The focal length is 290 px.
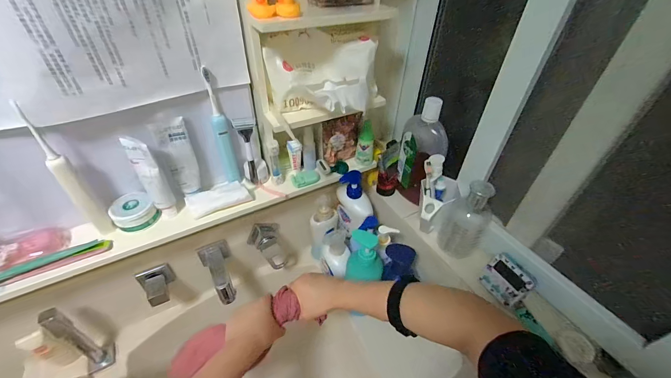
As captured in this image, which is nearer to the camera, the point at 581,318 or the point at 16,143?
the point at 16,143

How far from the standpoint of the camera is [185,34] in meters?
0.420

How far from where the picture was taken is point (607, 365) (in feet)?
1.468

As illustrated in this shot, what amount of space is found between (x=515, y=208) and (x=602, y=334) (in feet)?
0.734

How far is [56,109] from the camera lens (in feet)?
1.233

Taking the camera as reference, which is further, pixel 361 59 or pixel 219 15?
pixel 361 59

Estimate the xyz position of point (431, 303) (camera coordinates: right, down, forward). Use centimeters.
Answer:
(12.2, 14.5, 36.8)

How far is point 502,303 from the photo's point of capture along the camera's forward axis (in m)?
0.516

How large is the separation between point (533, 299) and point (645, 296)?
0.158 m

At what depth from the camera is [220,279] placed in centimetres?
58.5

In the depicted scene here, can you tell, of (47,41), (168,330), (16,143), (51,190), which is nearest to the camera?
(47,41)

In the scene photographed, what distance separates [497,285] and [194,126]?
0.607 meters

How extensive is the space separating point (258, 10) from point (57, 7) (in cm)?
22.4

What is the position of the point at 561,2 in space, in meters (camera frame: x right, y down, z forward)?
(0.286, -0.236, 0.366)

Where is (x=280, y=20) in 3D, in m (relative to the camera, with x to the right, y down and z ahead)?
(-0.076, -0.234, 0.403)

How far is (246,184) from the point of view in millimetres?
610

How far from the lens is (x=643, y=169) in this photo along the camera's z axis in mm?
341

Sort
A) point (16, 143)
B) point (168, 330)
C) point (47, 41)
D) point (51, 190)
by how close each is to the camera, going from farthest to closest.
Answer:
point (168, 330) > point (51, 190) > point (16, 143) > point (47, 41)

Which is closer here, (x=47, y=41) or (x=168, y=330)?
(x=47, y=41)

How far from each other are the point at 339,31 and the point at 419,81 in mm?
232

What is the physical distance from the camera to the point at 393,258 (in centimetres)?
62.0

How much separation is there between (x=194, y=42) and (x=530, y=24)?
48.2cm

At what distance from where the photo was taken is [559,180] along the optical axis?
20.45 inches
